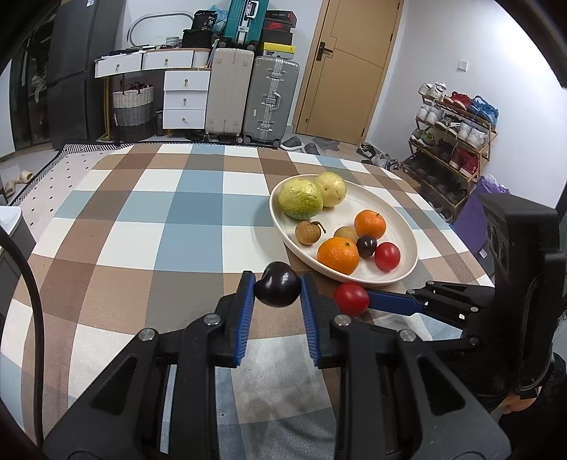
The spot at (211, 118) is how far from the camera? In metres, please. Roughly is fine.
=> 1.7 m
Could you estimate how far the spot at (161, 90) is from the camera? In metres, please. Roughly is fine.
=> 1.5 m
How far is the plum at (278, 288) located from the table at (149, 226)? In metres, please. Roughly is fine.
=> 0.2 m
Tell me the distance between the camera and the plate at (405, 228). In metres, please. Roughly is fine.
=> 0.3 m
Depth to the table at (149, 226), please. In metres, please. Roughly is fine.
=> 0.2 m
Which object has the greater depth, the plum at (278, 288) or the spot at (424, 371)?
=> the plum at (278, 288)
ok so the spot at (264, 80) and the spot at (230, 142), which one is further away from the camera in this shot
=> the spot at (230, 142)
